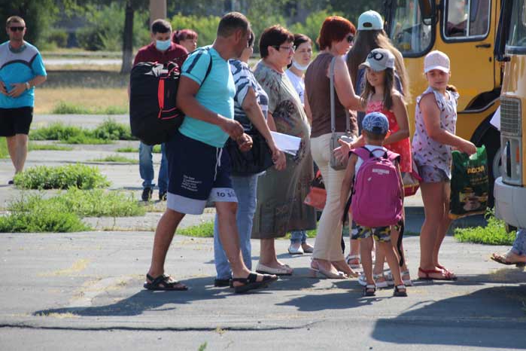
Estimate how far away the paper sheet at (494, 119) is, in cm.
1586.7
